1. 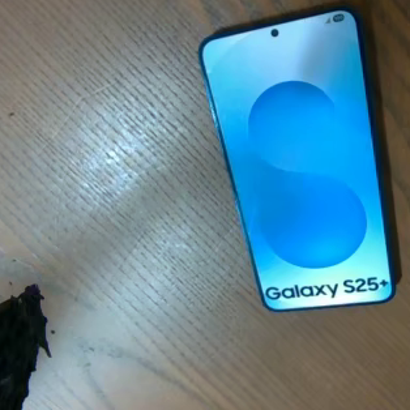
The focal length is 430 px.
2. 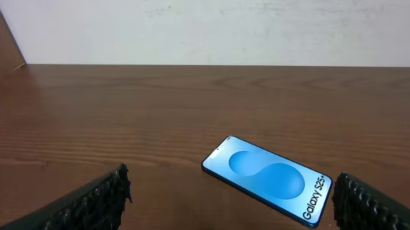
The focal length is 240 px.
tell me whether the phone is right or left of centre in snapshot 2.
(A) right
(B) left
(A) right
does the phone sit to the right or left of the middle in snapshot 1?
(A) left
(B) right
(B) right
